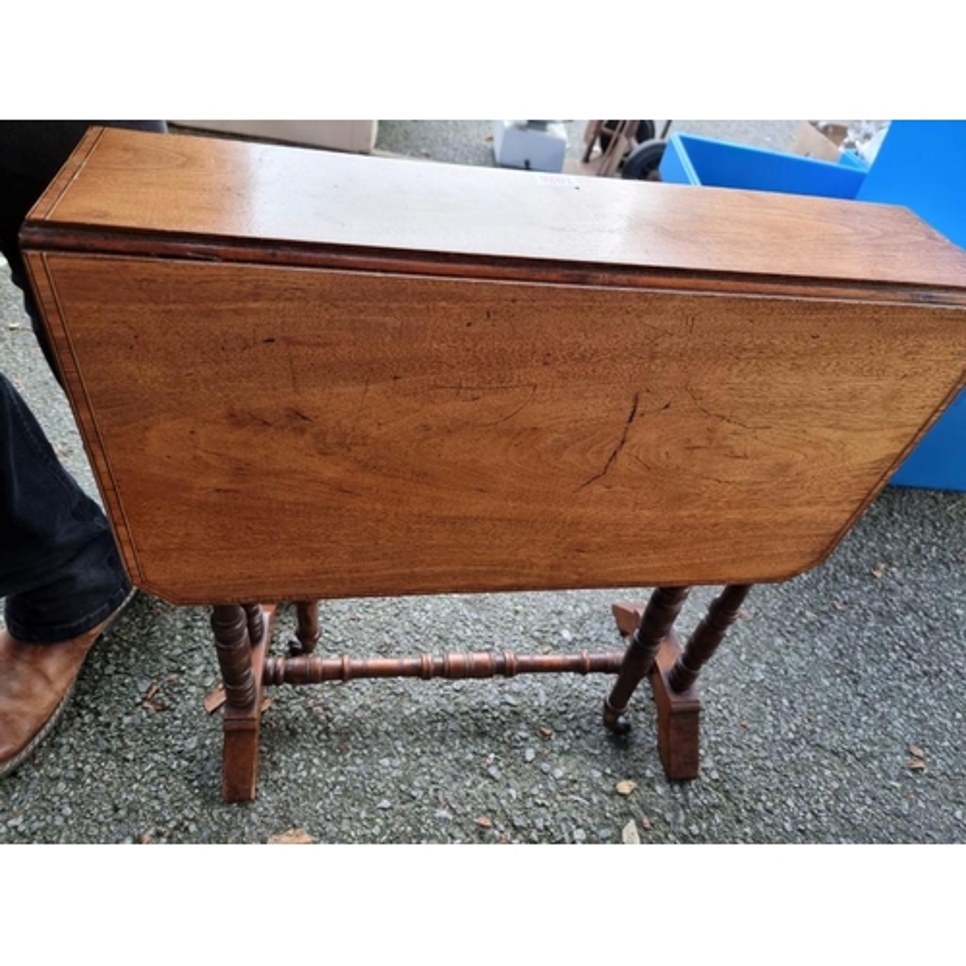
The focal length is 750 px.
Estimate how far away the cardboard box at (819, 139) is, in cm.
284.3
